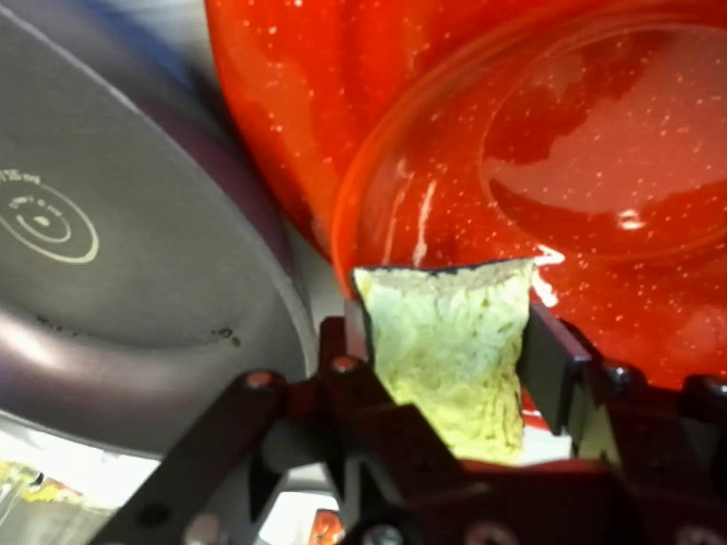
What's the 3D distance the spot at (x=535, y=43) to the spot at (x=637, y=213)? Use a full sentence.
The Euclidean distance from the spot at (x=535, y=43) to the spot at (x=637, y=213) measures 8cm.
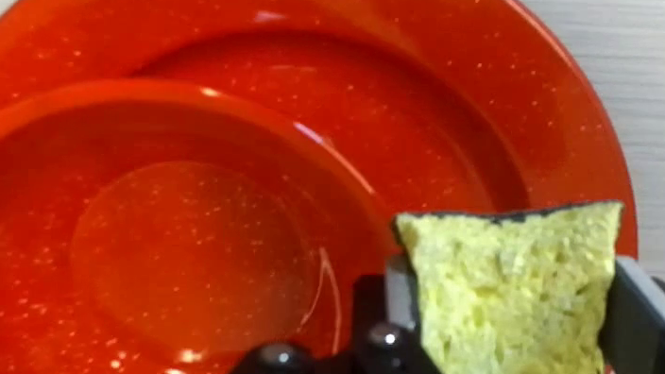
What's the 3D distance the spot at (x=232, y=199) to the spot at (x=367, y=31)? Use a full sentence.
The Euclidean distance from the spot at (x=232, y=199) to the spot at (x=367, y=31) measures 8cm.
